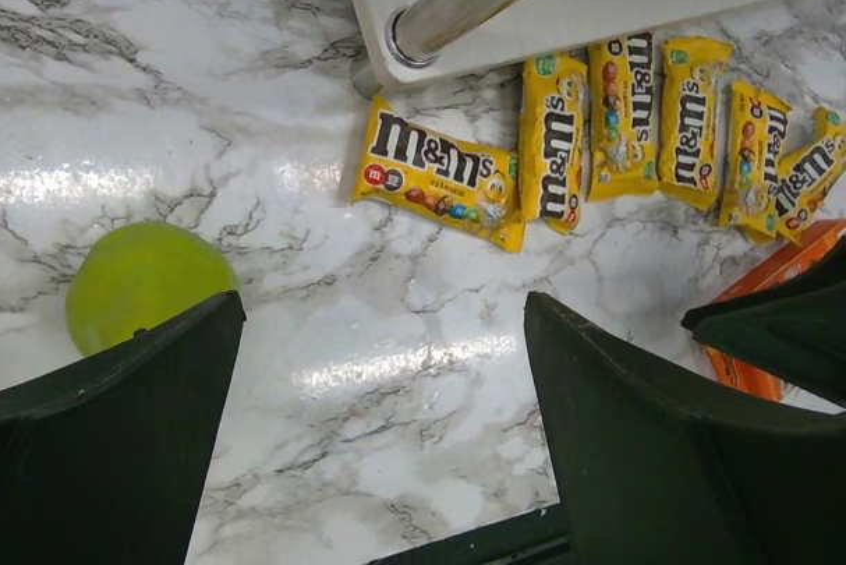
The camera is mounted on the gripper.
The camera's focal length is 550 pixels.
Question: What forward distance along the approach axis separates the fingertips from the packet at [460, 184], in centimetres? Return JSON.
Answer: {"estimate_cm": 15.4}

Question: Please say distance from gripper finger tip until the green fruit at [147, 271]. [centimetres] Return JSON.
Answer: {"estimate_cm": 11.7}

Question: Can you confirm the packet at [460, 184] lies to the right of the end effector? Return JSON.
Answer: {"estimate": true}

